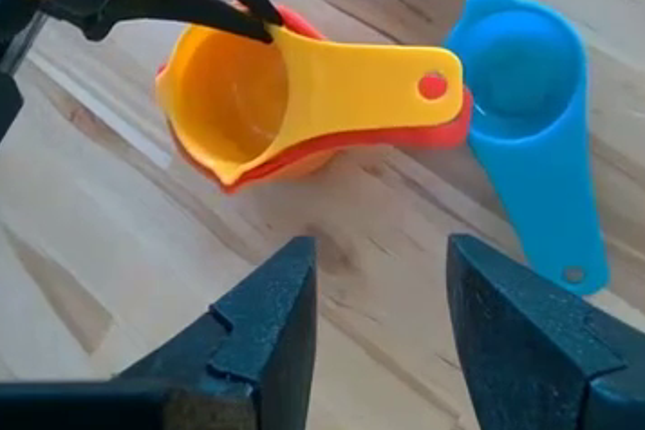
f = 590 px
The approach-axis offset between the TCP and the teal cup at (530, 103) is 0.15 m.
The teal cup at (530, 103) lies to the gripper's right.
